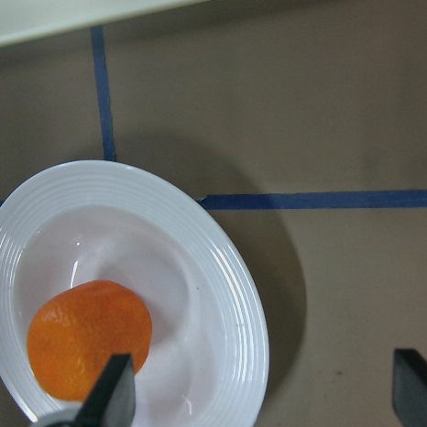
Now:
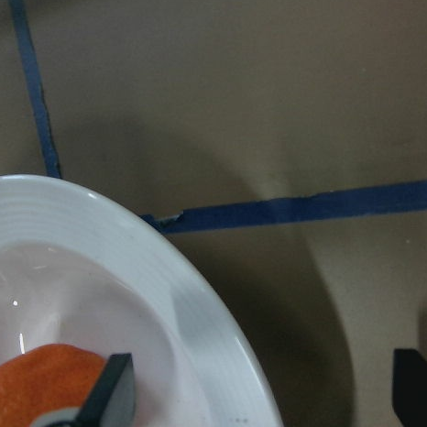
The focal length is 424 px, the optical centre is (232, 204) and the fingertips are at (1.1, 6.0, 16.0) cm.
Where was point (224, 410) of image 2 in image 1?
[229, 320]
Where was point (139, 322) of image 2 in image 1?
[167, 267]
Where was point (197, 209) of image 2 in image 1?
[217, 195]
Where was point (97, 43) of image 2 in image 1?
[157, 77]
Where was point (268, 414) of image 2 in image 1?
[260, 321]
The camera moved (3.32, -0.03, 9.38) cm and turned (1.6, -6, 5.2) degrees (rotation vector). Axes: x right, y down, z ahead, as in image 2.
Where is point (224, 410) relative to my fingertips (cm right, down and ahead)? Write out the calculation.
Same point in image 1: (229, 320)
Lens distortion: small
With the camera's turn undone = (229, 320) rotated by (-1.6, 6, -5.2) degrees = (285, 331)
Disparity in y = 331 - 410 = -79 px
Pixels from centre = 331 - 204 = 127 px
Depth = (focal length * move down - pixels from centre * move ahead) / disparity = (424 * (-0.03) - 127 * 9.38) / (-79) = (-12.72 - 1191.26) / (-79) = -1203.98 / (-79) = 15.2 cm
Right of the camera = (x - centre x) * depth / focal length = (224 - 232) * 15.2 / 424 = -0.3 cm
Down from the camera = (y - centre y) * depth / focal length = (410 - 204) * 15.2 / 424 = 7.4 cm
Offset = (right, down, depth) - fingertips = (-0.3, 7.4, 15.2) - (1.1, 6.0, 16.0) = (-1.4, 1.4, -0.8) cm
Between the fingers? maybe
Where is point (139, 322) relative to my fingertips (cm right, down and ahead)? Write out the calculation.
Same point in image 1: (167, 267)
Lens distortion: small
With the camera's turn undone = (167, 267) rotated by (-1.6, 6, -5.2) degrees = (218, 282)
Disparity in x = 218 - 139 = 79 px
Pixels from centre = 218 - 232 = -14 px
Depth = (focal length * move right - pixels from centre * move ahead) / disparity = (424 * 3.32 - (-14) * 9.38) / 79 = (1407.68 - (-131.32)) / 79 = 1539 / 79 = 19.5 cm
Right of the camera = (x - centre x) * depth / focal length = (139 - 232) * 19.5 / 424 = -4.3 cm
Down from the camera = (y - centre y) * depth / focal length = (322 - 204) * 19.5 / 424 = 5.4 cm
Offset = (right, down, depth) - fingertips = (-4.3, 5.4, 19.5) - (1.1, 6.0, 16.0) = (-5.4, -0.6, 3.5) cm
Between the fingers? no
